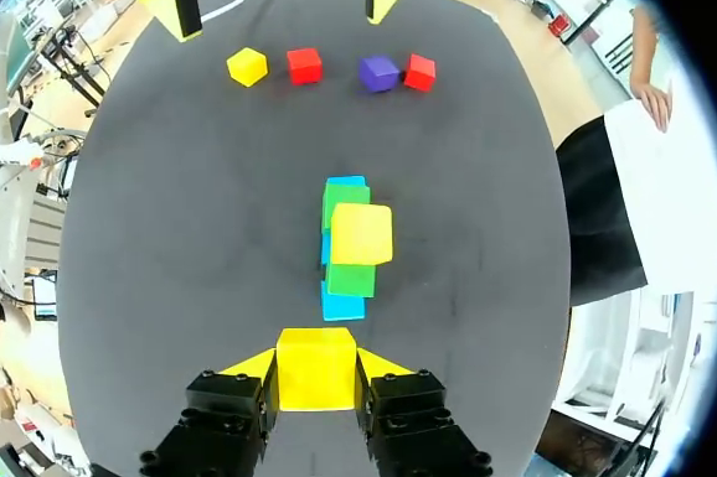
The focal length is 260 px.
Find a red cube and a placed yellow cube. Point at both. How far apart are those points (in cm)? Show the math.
Red cube: pixel (305, 65), depth ≈ 21.2 cm
Placed yellow cube: pixel (360, 226), depth ≈ 13.6 cm
Gap across the image ≈ 18.2 cm
Depth gap = 21.2 - 13.6 = 7.6 cm
Straight-line distance = sqrt(gap across the image^2 + depth gap^2) = sqrt(18.2^2 + 7.6^2) = 19.7 cm
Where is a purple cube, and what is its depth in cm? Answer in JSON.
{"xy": [380, 74], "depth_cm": 21.4}
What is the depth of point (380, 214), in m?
0.137
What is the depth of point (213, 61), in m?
0.237
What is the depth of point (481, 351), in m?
0.221
